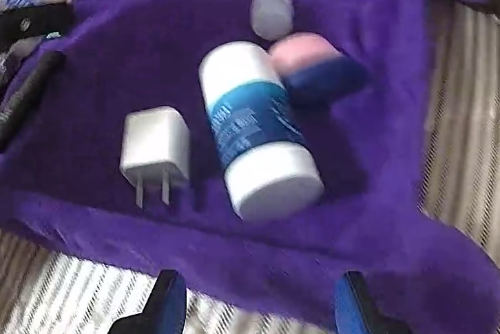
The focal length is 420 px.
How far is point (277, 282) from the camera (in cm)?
14.1
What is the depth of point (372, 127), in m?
0.19
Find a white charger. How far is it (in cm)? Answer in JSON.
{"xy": [158, 139], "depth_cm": 18.1}
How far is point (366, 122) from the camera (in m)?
0.19
